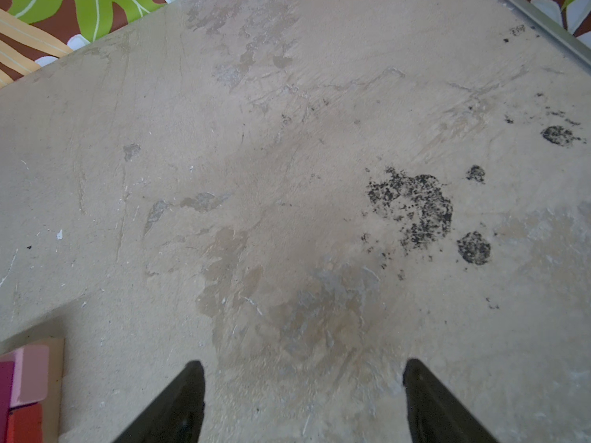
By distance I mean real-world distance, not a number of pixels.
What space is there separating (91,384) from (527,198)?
29.9 centimetres

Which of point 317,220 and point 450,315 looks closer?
point 450,315

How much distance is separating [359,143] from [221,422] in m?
0.191

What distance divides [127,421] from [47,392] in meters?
0.054

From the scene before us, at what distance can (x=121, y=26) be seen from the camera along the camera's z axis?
0.350 m

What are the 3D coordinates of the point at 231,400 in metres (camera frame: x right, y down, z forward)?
(-0.037, 0.098, 0.156)

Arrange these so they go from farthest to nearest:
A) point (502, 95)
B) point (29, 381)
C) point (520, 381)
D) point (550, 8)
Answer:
point (550, 8), point (502, 95), point (29, 381), point (520, 381)

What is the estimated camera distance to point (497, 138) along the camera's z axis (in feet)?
0.591

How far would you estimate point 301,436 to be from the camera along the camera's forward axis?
14.3cm

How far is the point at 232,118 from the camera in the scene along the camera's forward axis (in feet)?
0.766

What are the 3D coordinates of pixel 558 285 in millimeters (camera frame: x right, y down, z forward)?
(146, 33, 144)

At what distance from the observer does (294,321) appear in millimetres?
164

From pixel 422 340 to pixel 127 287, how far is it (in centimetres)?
19.9

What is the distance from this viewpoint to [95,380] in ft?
0.577

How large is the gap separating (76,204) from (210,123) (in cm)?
13.1

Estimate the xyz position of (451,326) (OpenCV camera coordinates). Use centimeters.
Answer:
(8.7, 5.5, 14.7)

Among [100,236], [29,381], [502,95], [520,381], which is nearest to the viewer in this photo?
[520,381]

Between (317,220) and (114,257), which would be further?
(114,257)

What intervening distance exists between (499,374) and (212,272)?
0.176 m

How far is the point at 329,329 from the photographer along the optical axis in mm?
159

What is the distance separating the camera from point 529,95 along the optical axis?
187mm

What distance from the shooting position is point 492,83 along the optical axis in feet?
0.643

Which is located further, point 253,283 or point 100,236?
point 100,236
